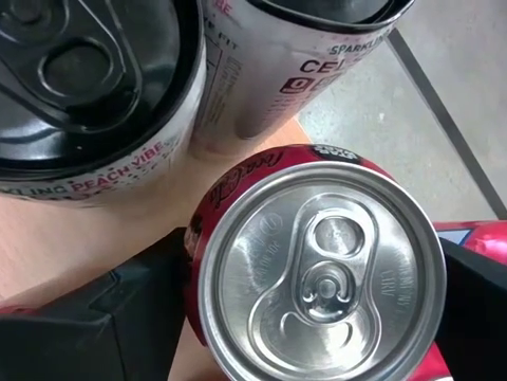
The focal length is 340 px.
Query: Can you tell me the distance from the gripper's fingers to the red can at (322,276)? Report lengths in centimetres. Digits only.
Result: 3.6
